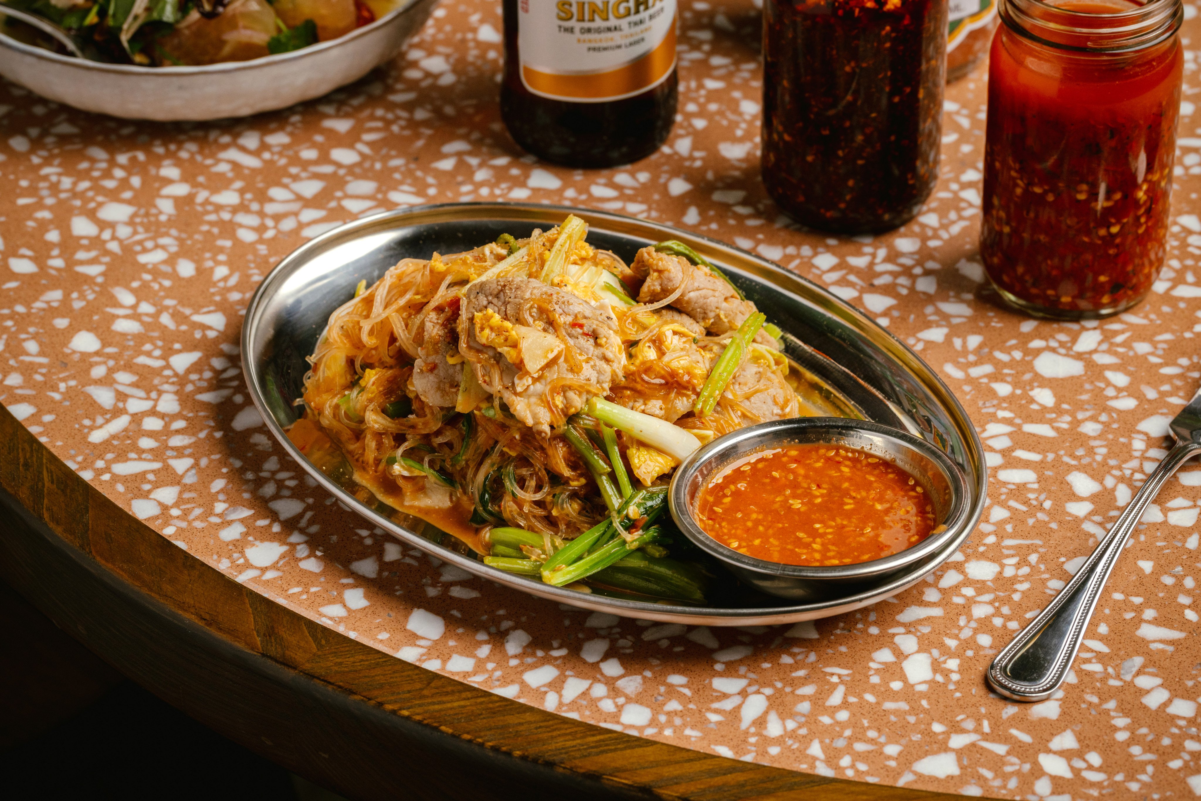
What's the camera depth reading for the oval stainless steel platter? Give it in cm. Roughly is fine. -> Roughly 63 cm
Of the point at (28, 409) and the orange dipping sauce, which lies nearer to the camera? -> The orange dipping sauce
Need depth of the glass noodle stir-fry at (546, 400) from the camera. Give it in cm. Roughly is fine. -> Roughly 53 cm
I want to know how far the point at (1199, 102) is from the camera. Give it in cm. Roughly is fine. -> Roughly 77 cm
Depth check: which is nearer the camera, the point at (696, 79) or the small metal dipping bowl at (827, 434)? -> The small metal dipping bowl at (827, 434)
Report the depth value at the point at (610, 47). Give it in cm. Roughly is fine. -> Roughly 68 cm
